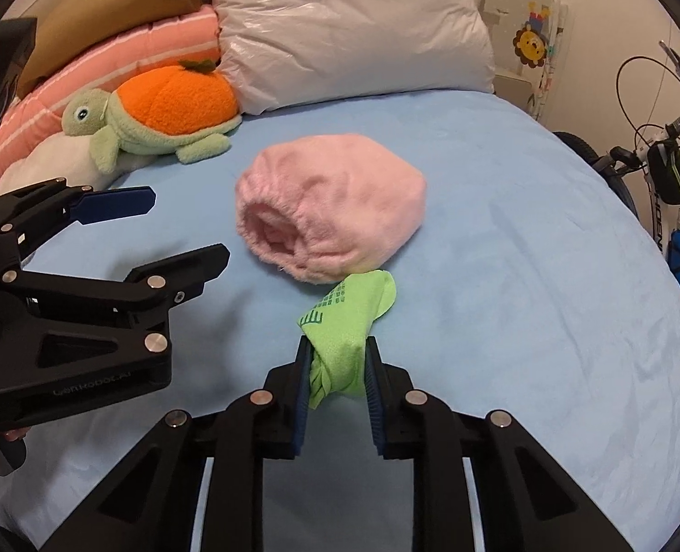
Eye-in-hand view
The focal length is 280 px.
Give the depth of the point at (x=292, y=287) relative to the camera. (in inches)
6.7 inches
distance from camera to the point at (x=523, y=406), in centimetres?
12.4 centimetres
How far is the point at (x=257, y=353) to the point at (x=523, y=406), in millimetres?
157 millimetres
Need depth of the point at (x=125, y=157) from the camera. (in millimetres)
241 millimetres
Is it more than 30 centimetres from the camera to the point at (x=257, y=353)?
Nope
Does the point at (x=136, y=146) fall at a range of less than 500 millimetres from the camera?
Yep
